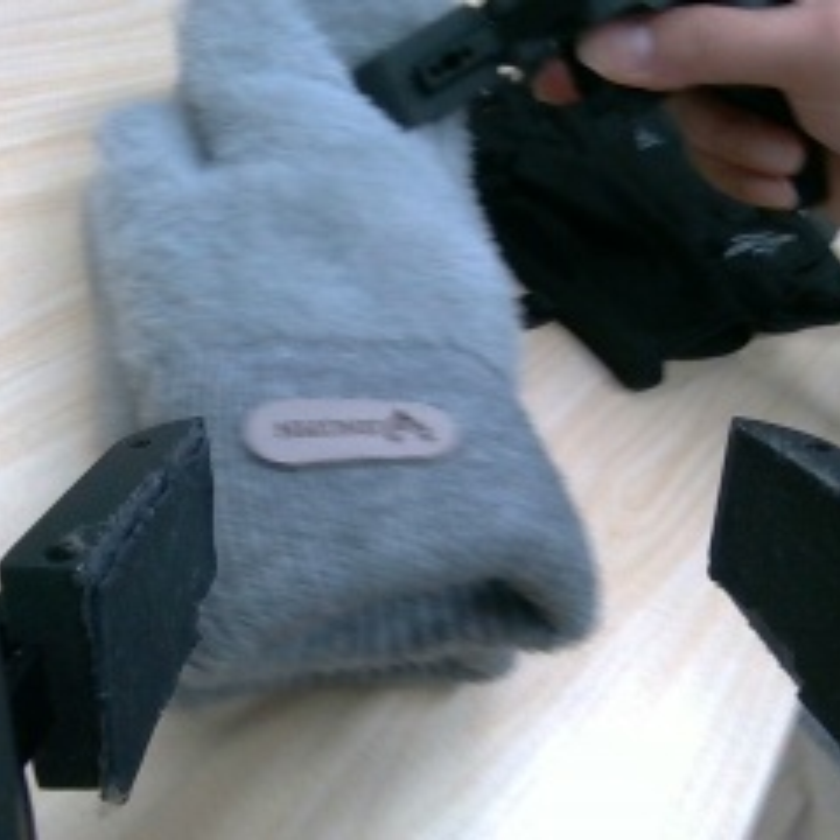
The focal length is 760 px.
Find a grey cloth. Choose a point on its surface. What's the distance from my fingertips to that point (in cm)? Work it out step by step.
Where the fingertips would meet: at (464, 470), depth ≈ 11.4 cm
Grey cloth: at (302, 281), depth ≈ 17.5 cm
Ahead = object depth - fingertip depth = 17.5 - 11.4 = 6.1 cm
Right of the fingertips ≈ -3.2 cm
Down from the fingertips ≈ -3.9 cm
Distance = √(ahead² + right² + down²) = √(6.1² + (-3.2)² + (-3.9)²) = 7.9 cm
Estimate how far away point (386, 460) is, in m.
0.15
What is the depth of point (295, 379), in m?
0.16
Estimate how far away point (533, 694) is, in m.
0.19
